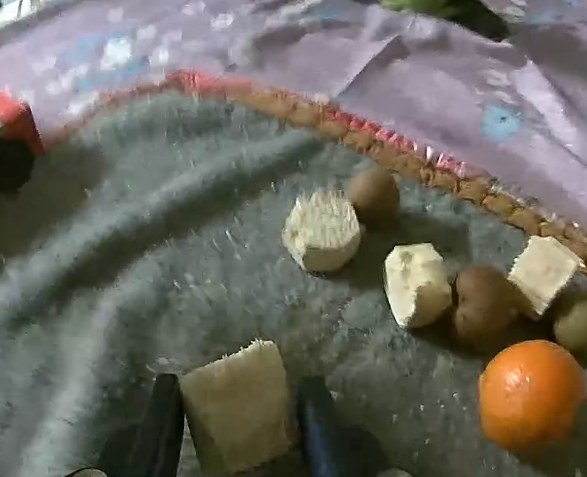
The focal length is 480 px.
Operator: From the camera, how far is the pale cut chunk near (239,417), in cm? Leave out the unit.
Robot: 10.9
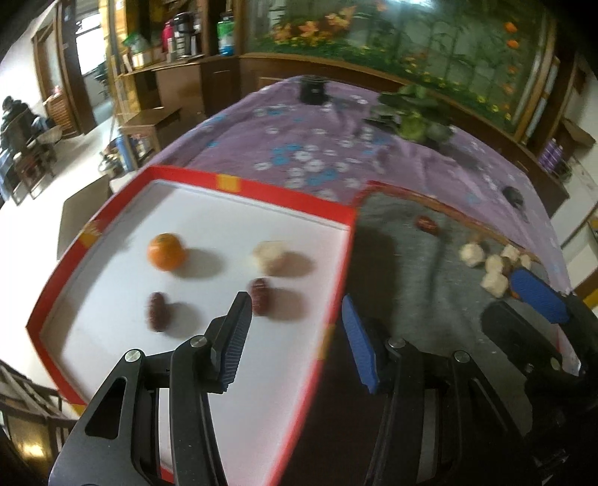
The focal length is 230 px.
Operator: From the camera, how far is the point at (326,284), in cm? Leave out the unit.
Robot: 18.8
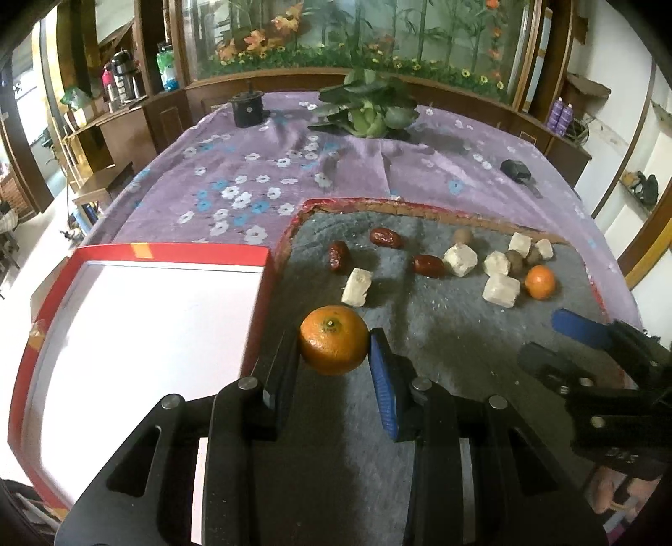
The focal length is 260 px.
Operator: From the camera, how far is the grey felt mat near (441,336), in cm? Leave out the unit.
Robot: 18.0
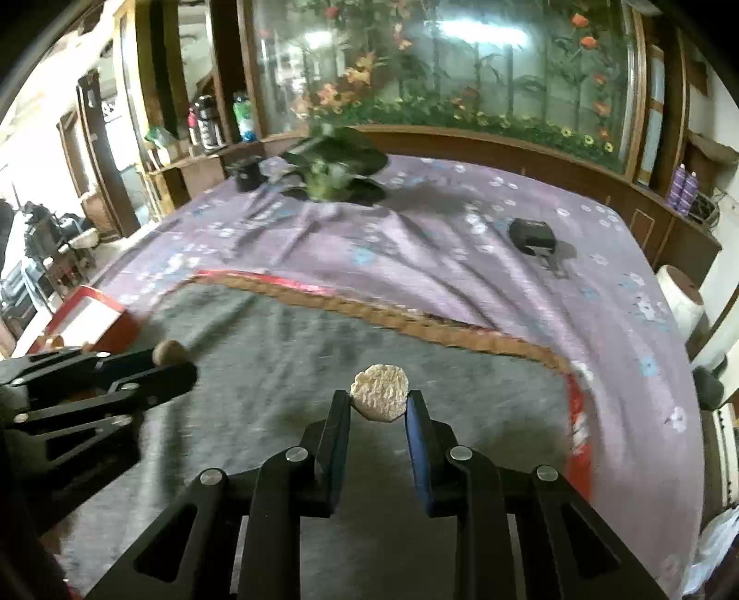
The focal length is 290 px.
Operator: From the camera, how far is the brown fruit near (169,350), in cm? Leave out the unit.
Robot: 12.8
